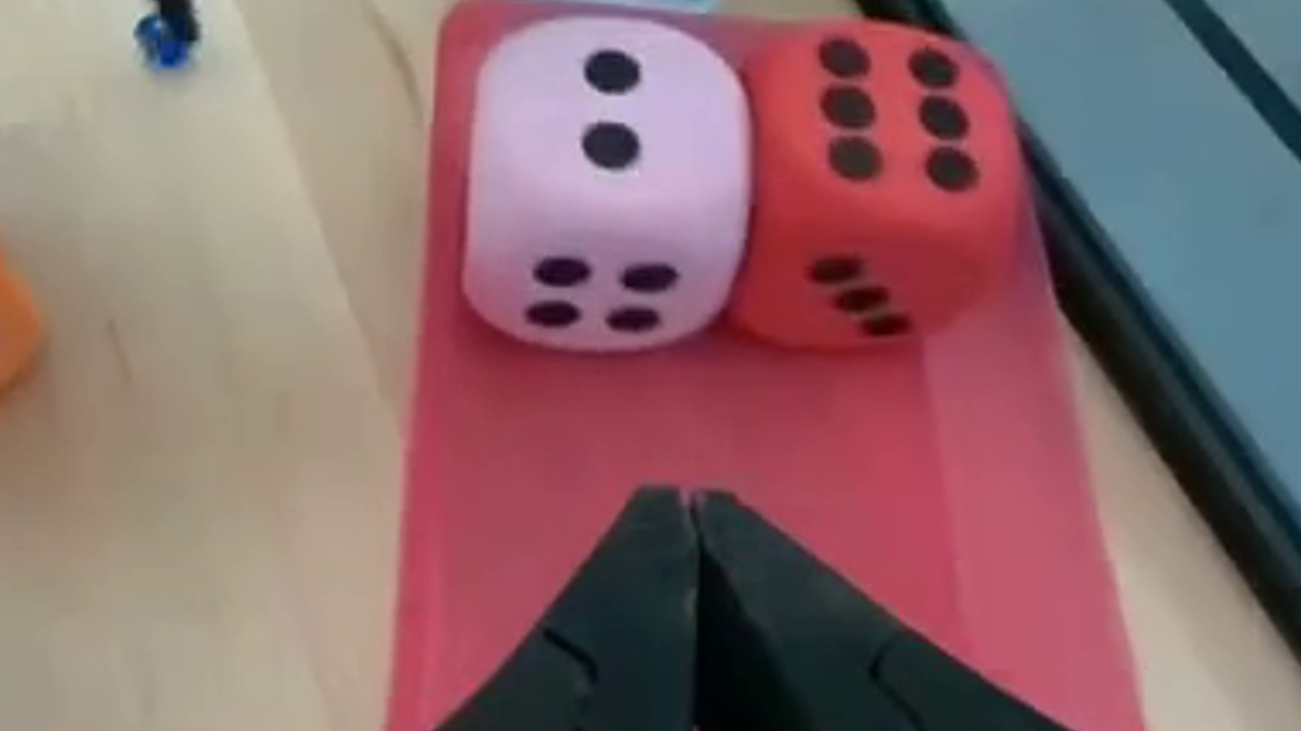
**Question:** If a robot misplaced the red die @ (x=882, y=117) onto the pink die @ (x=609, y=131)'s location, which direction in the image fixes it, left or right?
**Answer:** Right

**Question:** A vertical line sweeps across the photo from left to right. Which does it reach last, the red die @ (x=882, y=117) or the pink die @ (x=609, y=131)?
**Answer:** The red die

